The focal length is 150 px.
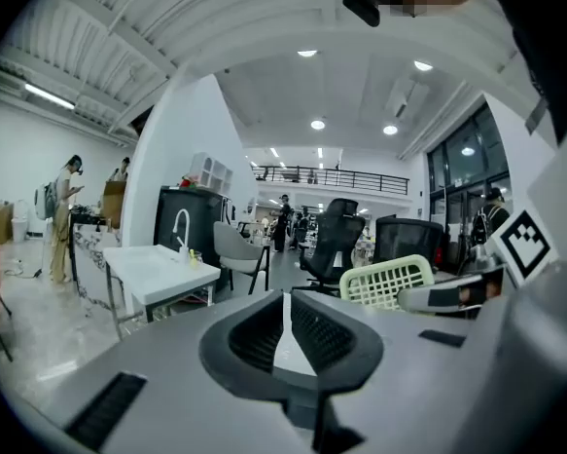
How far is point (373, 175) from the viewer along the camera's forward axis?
226.07 inches

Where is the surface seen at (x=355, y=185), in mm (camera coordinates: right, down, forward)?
(3236, -1836, 6008)

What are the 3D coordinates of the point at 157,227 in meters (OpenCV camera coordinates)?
(-1.251, 0.022, 1.199)

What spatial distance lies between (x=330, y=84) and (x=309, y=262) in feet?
19.01

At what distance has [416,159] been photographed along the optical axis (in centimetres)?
444.0

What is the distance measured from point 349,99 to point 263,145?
14.446 ft

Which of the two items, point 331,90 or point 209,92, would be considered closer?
point 209,92

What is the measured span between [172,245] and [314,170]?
22.067ft

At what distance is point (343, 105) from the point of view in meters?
4.38

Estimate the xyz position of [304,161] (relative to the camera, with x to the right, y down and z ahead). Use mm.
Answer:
(1110, -3417, 7122)

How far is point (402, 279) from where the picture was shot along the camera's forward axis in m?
0.16

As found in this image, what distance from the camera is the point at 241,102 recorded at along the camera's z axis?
5.01 m

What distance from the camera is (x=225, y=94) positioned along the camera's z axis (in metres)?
4.51

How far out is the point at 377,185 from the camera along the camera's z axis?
18.684 feet

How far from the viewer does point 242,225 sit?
13.014ft

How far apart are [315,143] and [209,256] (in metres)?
6.71

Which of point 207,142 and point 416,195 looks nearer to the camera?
point 207,142

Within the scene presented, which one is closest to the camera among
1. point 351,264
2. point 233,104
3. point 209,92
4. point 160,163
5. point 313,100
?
point 160,163

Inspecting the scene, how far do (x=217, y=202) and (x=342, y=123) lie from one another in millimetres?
6721

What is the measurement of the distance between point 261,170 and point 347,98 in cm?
504.5

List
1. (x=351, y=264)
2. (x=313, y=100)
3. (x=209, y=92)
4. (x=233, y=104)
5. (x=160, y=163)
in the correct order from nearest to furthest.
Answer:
(x=160, y=163) < (x=351, y=264) < (x=209, y=92) < (x=313, y=100) < (x=233, y=104)

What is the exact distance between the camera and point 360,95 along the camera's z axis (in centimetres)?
371.1

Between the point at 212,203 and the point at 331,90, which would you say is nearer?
the point at 212,203
